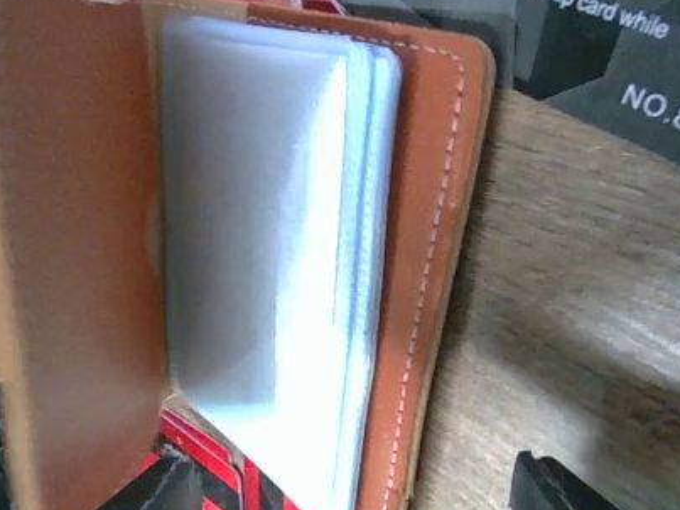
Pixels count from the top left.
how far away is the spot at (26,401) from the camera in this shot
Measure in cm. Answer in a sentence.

From where the picture was taken, the spot at (26,401) is about 10.8 cm away.

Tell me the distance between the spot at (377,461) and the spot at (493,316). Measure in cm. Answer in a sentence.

Measured point to point, the spot at (377,461) and the spot at (493,316) are 4.1 cm apart.

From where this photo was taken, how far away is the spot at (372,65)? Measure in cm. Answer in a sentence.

The depth of the spot at (372,65) is 10.3 cm.

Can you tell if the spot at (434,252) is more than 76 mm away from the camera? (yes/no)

Yes

